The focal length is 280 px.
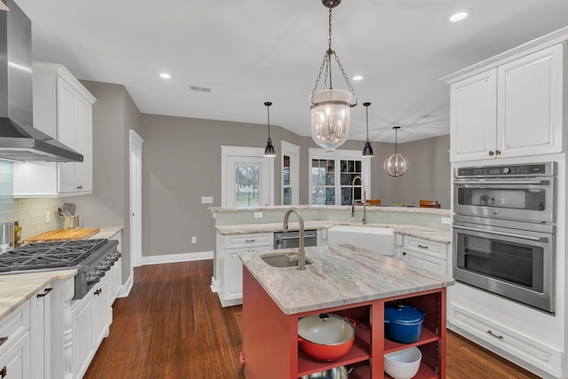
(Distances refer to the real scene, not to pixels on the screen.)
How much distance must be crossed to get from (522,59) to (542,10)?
1.25 ft

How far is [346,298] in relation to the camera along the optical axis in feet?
4.08

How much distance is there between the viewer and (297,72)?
3.24 metres

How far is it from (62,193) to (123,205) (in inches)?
38.5

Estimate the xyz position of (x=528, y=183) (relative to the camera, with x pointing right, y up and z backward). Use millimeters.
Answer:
(1800, 46, -2047)

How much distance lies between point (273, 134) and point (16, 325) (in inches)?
197

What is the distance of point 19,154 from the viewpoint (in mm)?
2045

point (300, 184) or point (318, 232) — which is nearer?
point (318, 232)

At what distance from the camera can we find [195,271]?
4641 mm

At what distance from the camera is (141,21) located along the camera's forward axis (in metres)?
2.24

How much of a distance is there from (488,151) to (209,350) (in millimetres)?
2934

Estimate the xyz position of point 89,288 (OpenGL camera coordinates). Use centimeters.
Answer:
(-136, -69, -194)

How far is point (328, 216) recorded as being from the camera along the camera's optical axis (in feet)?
13.5

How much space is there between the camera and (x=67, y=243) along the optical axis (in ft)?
7.63

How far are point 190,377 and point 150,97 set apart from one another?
3.65m

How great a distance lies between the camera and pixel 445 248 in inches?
106

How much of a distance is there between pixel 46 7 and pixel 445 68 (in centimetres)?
375

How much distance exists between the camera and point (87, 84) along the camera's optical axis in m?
3.41

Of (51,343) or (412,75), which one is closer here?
(51,343)

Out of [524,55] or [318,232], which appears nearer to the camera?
[524,55]

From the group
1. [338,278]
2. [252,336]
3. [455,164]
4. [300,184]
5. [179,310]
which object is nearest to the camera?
[338,278]

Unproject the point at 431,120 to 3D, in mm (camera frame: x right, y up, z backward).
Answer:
(2937, 1376, -5527)

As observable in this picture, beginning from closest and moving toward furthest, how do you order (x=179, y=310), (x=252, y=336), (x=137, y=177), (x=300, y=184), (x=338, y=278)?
(x=338, y=278) → (x=252, y=336) → (x=179, y=310) → (x=137, y=177) → (x=300, y=184)
